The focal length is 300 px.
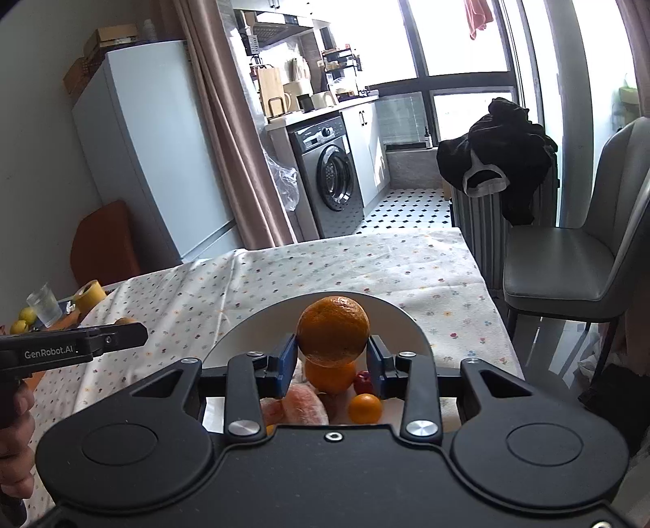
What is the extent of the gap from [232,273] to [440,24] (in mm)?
2577

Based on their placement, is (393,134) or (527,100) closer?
(527,100)

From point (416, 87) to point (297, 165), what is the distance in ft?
4.88

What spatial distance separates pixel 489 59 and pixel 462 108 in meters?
0.53

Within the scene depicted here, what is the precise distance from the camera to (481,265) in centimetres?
115.0

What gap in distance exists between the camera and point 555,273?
0.69 metres

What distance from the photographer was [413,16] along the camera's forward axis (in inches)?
71.01

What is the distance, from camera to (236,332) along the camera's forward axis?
29.2 centimetres

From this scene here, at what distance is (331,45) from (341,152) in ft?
4.43

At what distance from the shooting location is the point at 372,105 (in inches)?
91.53

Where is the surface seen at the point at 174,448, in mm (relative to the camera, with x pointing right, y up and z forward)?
(-31, -35, 45)

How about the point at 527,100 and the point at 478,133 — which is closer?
the point at 478,133

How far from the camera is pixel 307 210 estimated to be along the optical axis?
1737 millimetres

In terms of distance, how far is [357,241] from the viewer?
47.3 centimetres

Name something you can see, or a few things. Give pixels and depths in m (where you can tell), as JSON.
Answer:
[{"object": "grey chair", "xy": [577, 268], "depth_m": 0.668}, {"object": "drinking glass", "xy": [44, 306]}]

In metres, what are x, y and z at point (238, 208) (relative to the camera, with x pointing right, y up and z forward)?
(-0.406, 0.256, 1.233)

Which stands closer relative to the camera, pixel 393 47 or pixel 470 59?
pixel 470 59

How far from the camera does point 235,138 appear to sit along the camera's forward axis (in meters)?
1.14
